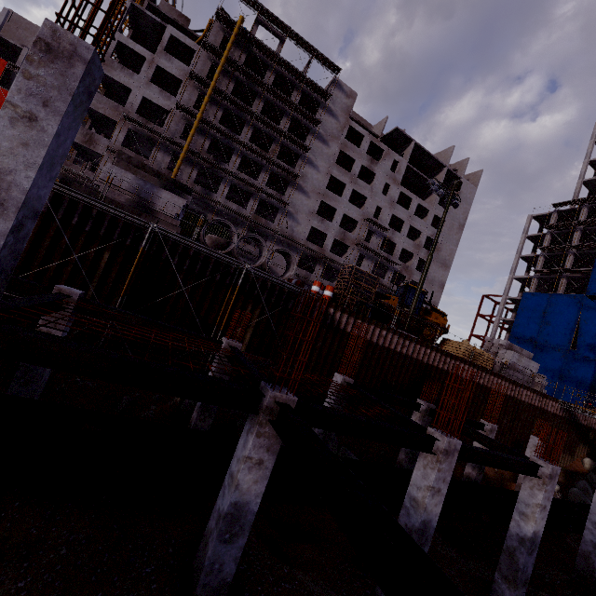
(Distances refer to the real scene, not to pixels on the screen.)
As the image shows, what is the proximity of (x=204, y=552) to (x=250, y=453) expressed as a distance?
206 cm

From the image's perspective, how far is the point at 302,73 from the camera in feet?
125

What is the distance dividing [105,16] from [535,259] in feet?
217

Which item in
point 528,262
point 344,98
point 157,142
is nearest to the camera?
point 157,142

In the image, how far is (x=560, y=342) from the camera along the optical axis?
42.2 m

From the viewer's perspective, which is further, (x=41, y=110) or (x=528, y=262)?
(x=528, y=262)

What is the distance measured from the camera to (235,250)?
15.0m

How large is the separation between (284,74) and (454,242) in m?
38.0

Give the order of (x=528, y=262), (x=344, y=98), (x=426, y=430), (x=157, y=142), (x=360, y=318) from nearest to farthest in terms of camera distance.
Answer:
(x=426, y=430)
(x=360, y=318)
(x=157, y=142)
(x=344, y=98)
(x=528, y=262)

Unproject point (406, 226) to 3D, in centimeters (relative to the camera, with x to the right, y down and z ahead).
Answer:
(1765, -1159, 4847)

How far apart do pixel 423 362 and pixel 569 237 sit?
44721 mm

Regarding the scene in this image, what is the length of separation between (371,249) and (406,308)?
22.3m

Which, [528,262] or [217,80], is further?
[528,262]

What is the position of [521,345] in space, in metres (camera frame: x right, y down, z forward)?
(34.73, 7.47, 46.41)

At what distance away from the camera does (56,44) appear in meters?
4.05

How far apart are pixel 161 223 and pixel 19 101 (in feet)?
43.0

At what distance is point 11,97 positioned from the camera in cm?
391

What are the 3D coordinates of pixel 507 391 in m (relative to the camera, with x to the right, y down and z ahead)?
(16.57, 7.39, 23.52)

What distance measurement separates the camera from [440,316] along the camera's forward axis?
24031mm

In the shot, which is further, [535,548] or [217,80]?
[217,80]

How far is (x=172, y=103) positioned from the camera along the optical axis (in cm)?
3422

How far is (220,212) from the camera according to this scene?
122ft

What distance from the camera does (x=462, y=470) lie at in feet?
58.3
